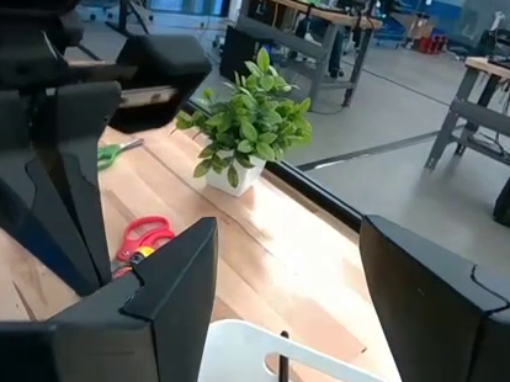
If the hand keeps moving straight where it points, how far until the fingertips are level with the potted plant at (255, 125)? 0.354 m.
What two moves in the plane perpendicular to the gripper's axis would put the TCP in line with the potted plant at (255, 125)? 0.017 m to the left; 0.059 m down.
